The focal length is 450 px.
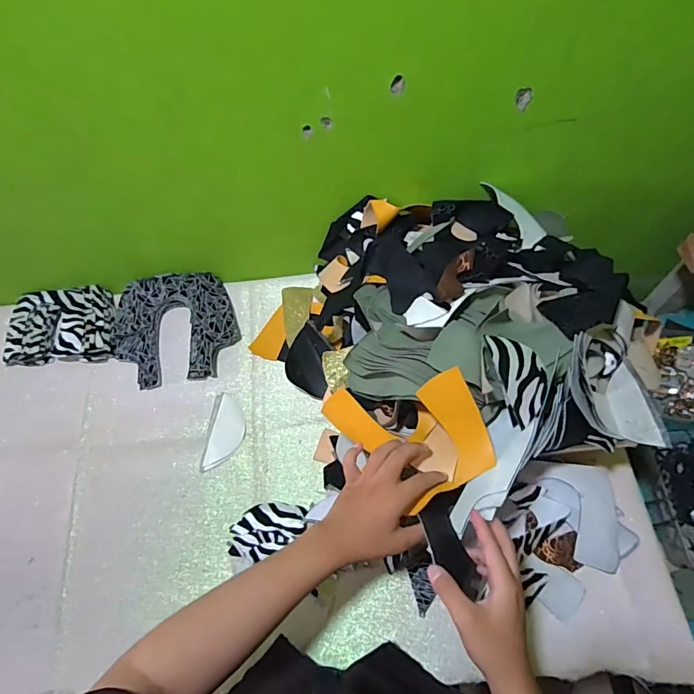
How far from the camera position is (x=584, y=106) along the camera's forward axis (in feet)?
1.872

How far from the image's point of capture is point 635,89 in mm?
566

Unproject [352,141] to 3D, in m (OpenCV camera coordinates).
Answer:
(0.007, -0.252, 0.587)

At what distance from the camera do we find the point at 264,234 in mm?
723

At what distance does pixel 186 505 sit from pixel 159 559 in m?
0.075

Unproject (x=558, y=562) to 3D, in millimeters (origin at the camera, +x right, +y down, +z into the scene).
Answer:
(267, 275, 555)

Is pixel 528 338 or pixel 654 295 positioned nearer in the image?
pixel 528 338

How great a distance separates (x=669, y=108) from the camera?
59.4 cm

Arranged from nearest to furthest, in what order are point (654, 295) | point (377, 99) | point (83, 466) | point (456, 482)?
point (456, 482) → point (377, 99) → point (83, 466) → point (654, 295)

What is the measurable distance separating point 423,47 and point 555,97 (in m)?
0.175

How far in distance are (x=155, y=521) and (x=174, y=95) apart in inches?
21.27

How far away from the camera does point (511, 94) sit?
55.9cm

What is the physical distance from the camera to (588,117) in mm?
583

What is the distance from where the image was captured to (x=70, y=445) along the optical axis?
2.188 ft

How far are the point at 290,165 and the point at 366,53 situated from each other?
164 mm

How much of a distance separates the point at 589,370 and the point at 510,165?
29.4cm

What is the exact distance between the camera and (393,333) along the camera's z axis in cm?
56.3

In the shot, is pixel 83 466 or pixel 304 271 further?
pixel 304 271

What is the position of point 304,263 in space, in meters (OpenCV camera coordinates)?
(-0.072, -0.134, 0.771)

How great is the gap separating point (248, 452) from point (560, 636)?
18.20 inches

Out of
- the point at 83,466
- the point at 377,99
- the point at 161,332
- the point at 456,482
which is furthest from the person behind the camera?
the point at 161,332

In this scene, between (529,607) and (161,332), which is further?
(161,332)

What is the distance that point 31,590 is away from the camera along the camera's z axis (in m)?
0.570
